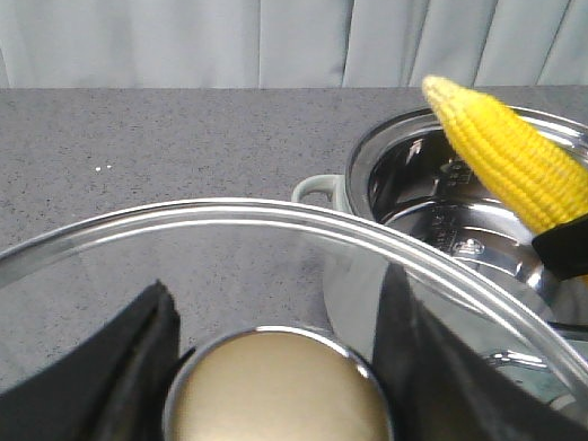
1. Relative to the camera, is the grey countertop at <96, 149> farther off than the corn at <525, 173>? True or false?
true
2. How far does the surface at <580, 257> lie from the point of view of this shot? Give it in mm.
Its depth is about 290 mm.
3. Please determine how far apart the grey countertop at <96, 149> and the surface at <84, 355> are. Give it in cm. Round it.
57 cm or so.
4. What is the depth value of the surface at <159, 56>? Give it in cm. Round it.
I'd estimate 71 cm.
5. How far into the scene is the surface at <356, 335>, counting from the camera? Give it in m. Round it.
It's roughly 0.35 m from the lens.
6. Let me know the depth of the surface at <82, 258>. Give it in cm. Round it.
About 19 cm.
